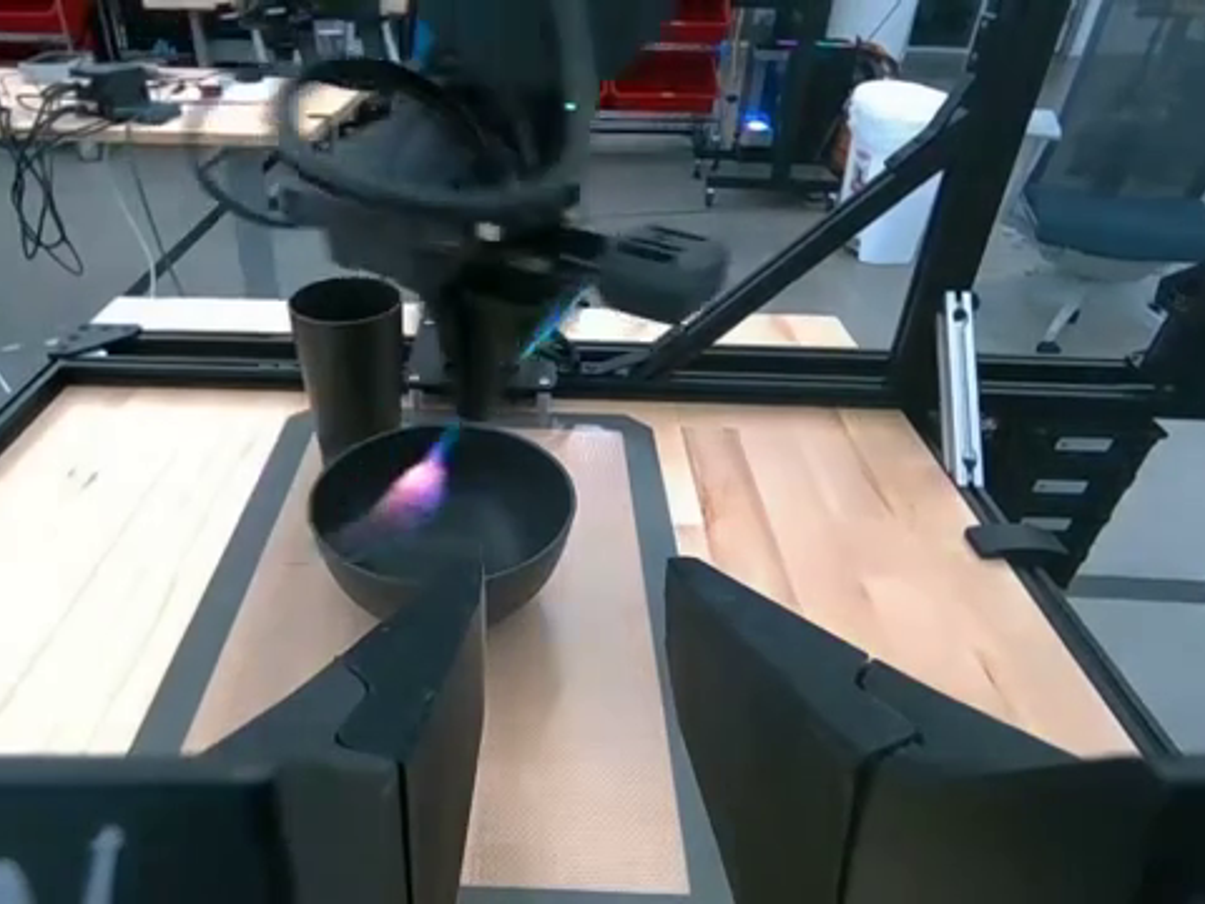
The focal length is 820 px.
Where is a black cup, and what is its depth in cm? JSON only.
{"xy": [340, 310], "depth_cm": 56.7}
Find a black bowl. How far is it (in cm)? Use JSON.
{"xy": [503, 516], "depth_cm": 51.2}
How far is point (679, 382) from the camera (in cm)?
69.1
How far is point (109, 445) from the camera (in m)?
0.630
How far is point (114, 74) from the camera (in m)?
1.866
